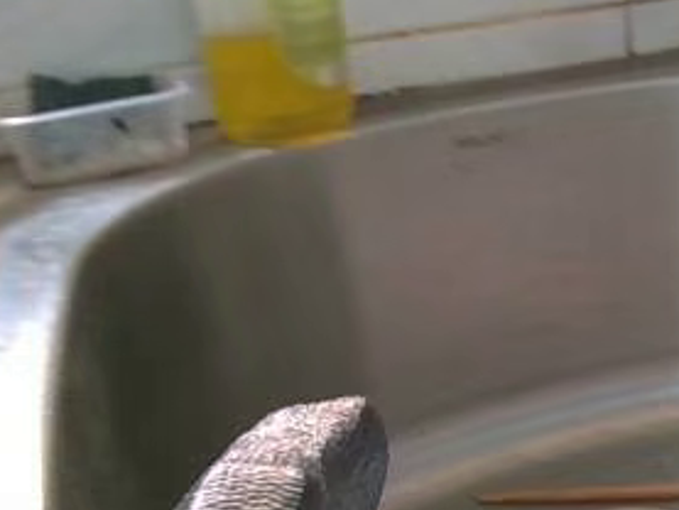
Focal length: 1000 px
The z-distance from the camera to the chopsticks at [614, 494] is 502 mm.
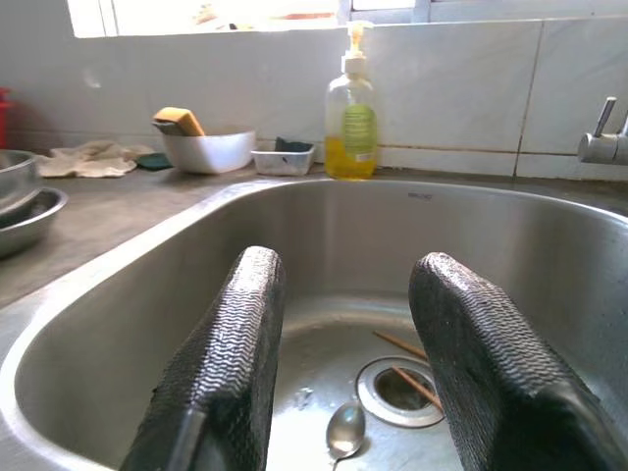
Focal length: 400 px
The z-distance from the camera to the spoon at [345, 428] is 370 mm.
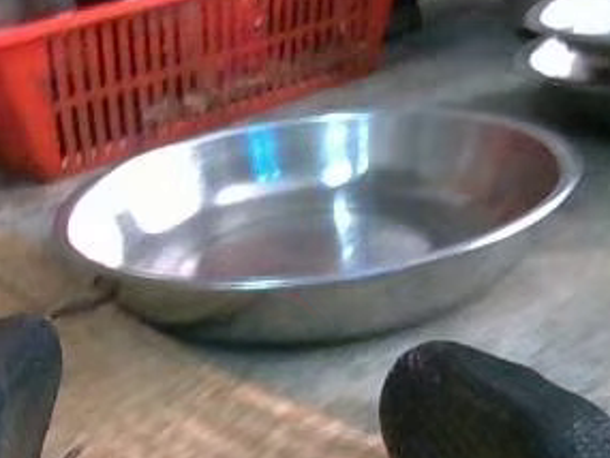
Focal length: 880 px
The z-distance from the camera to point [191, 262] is 308 mm.
